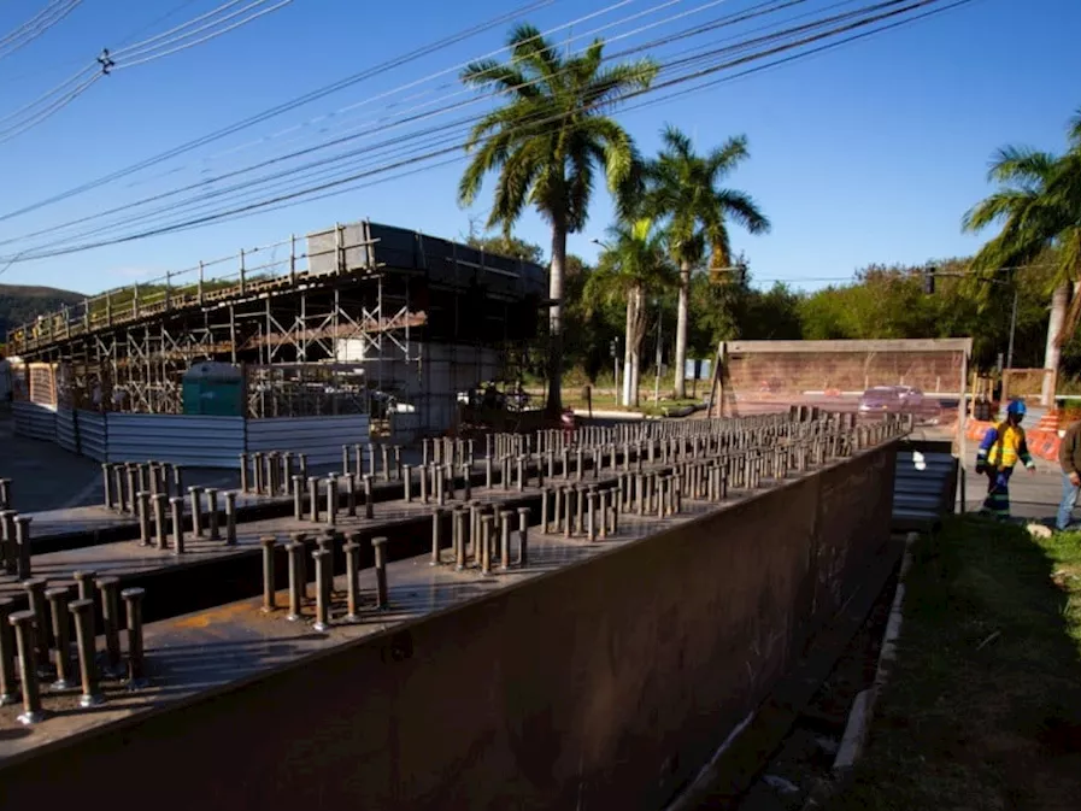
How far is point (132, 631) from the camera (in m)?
1.599
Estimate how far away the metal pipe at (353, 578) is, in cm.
202.9
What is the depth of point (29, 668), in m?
1.417
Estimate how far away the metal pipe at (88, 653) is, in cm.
149.4
